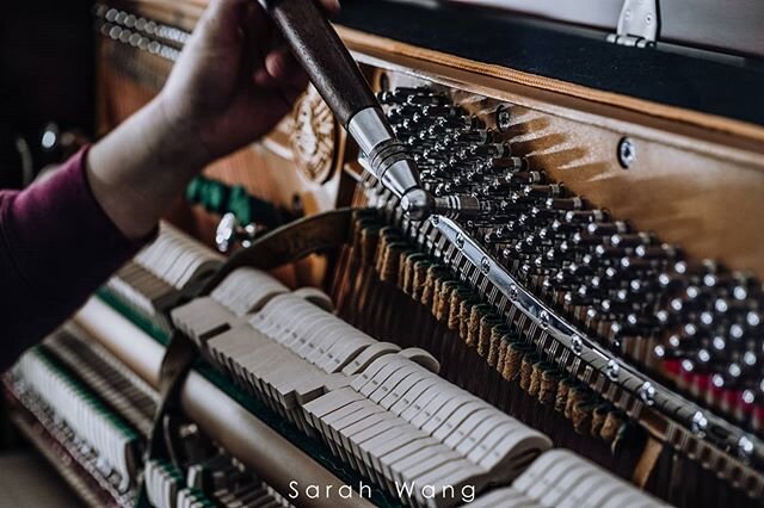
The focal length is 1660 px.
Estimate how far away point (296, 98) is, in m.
1.31
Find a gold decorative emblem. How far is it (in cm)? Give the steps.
Location: (314, 136)
Edge pixels: (309, 86), (318, 181)
Apparent size = √((318 - 309)² + (181 - 86)²) = 95 px
Real size ≈ 7.5 cm
Distance = focal length · real size / apparent size = 1660 · 7.5 / 95 = 131.1 cm
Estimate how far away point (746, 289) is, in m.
0.92
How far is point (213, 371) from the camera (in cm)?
125.1
